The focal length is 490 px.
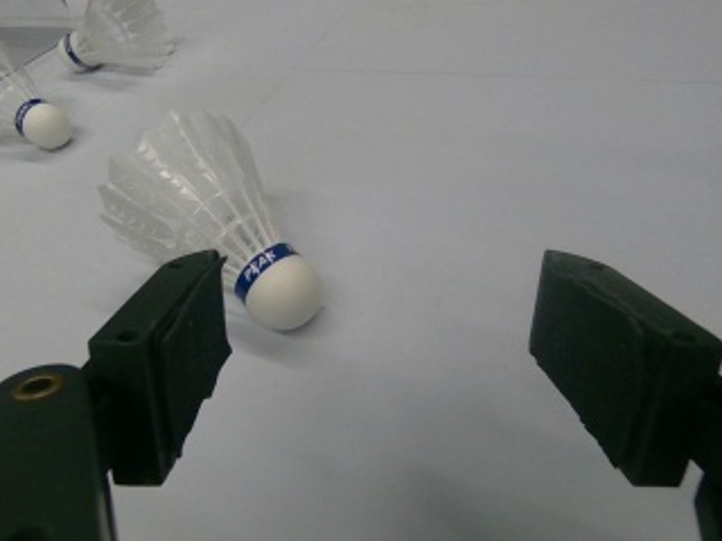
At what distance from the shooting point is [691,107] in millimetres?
229

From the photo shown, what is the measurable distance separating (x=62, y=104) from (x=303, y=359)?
0.289 metres

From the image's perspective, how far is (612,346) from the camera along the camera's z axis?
0.077 meters

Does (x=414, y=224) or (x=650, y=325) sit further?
(x=414, y=224)

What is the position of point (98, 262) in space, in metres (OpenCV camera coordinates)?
(-0.115, -0.003, 0.210)

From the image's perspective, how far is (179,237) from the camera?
16.5 centimetres

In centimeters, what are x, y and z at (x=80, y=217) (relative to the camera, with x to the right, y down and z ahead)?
(-13.8, -2.6, 23.4)

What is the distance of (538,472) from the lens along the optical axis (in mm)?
130

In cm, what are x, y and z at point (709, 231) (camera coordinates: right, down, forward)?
(12.4, -1.4, 17.9)

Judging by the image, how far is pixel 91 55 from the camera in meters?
0.342

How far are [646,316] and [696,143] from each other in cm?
18.2

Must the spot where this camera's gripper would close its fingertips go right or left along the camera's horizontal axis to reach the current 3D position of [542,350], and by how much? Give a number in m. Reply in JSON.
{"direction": "right", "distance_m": 0.031}

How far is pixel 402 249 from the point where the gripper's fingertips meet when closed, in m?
0.081

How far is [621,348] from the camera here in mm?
75

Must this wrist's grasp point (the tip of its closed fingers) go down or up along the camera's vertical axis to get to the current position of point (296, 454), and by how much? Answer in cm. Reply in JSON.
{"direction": "down", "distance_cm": 4.7}

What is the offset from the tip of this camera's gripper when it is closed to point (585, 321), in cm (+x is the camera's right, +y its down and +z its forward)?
(3.3, 0.2, -3.0)

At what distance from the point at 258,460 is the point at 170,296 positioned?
0.081 meters

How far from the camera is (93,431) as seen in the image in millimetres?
57

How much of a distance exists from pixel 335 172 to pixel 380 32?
0.156 metres

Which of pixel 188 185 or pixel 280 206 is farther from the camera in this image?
pixel 280 206

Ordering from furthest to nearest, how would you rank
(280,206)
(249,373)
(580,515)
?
(280,206), (249,373), (580,515)

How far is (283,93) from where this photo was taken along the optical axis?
293 millimetres

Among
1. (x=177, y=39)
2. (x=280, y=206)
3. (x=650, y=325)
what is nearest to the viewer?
(x=650, y=325)

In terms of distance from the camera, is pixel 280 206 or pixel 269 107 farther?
pixel 269 107

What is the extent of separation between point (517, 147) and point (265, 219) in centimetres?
12.5

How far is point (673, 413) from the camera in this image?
70 millimetres

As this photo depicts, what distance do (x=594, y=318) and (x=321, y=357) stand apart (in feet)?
0.323
